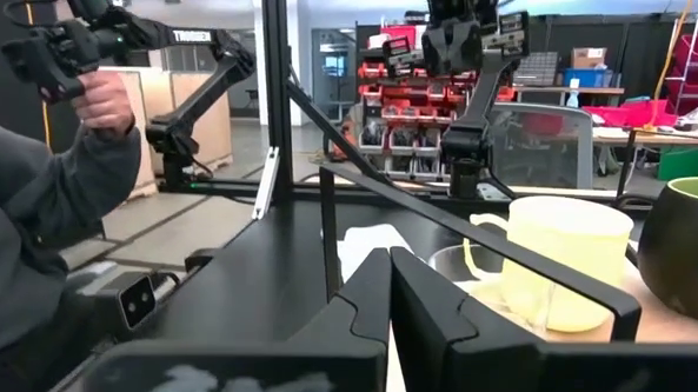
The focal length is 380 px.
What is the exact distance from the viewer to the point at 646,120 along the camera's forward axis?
6.822ft

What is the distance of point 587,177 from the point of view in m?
1.163

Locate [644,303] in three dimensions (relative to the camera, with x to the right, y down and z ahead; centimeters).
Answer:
(26.5, 9.6, 33.9)

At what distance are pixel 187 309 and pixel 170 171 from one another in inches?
18.03

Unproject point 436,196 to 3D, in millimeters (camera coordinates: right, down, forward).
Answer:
(164, 0, 718)

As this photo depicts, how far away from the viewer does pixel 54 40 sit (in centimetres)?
41.1

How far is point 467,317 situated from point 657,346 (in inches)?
1.26

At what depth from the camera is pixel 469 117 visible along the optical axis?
27.57 inches

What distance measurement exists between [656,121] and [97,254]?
326.0cm

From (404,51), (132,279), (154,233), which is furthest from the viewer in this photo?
(154,233)

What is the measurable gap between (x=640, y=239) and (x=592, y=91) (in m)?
3.763

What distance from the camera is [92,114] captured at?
0.467 metres

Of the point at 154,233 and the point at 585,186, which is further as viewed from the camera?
the point at 154,233

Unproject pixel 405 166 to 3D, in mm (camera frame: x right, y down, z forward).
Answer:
(326, -170, 2206)

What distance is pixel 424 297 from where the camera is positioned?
0.073 m

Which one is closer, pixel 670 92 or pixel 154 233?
pixel 154 233

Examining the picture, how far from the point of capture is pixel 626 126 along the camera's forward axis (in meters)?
2.103

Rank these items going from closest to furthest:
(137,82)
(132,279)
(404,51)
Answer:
(132,279) → (404,51) → (137,82)

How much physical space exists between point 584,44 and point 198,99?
13.273 feet

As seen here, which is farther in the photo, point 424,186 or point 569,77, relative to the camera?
point 569,77

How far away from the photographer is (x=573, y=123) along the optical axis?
3.779ft

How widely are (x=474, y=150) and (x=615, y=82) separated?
3827 mm

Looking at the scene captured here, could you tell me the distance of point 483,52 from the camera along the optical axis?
468mm
